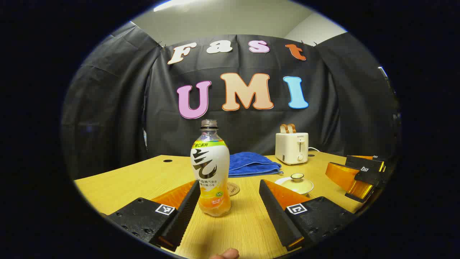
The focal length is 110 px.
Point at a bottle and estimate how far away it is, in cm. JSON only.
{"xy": [210, 154], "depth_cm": 14.7}
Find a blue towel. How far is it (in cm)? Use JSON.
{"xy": [249, 164], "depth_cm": 41.5}
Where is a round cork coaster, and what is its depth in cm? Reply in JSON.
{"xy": [232, 187], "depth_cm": 28.4}
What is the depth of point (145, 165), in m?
0.45
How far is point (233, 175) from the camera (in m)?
0.37
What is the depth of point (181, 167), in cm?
47.5
